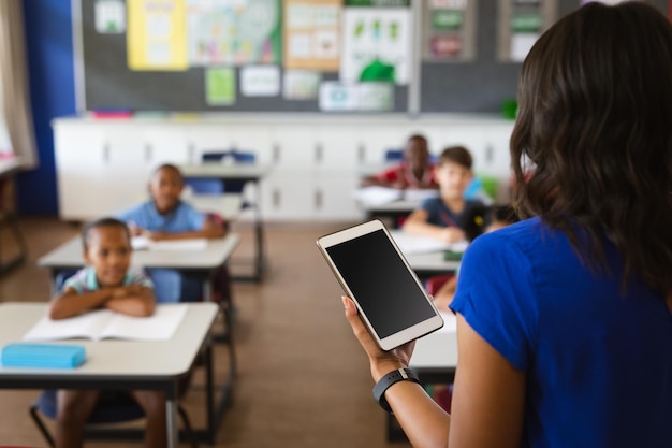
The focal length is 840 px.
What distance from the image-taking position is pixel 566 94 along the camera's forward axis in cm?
93

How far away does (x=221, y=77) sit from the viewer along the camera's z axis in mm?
7551

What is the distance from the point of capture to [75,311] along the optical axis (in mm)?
2576

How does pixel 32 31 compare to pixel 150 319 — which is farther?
pixel 32 31

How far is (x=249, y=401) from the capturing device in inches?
143

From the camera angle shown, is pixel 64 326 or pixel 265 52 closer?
pixel 64 326

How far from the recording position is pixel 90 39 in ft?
24.5

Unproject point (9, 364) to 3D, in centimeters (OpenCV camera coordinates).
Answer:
(-84, 36, 217)

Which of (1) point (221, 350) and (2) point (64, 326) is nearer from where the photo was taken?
(2) point (64, 326)

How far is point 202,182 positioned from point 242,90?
103 inches

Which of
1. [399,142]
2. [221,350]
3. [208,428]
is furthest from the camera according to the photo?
[399,142]

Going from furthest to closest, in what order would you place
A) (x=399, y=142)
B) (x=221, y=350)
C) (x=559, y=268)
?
(x=399, y=142) > (x=221, y=350) > (x=559, y=268)

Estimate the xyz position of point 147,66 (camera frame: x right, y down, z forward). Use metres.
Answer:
(-1.68, -1.41, 7.53)

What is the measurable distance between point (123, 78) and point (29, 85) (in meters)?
0.88

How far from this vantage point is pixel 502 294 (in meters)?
0.94

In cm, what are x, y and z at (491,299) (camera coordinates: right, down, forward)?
(17, 8, 94)

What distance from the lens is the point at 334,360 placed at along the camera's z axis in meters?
4.19

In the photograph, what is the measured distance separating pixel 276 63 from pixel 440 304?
515cm

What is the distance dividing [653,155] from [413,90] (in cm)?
670

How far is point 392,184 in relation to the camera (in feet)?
16.8

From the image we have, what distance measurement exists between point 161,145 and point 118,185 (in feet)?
1.70

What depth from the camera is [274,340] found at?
14.7 feet

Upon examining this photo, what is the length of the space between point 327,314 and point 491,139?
294 centimetres
